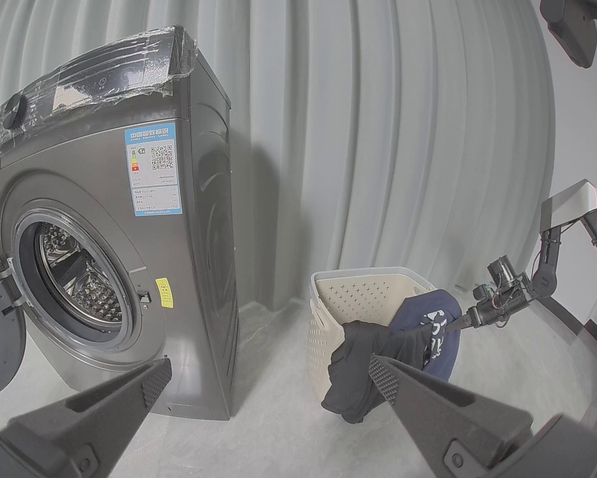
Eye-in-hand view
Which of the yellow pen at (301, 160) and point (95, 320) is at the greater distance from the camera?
Not found
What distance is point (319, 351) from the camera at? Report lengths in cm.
54.1 cm
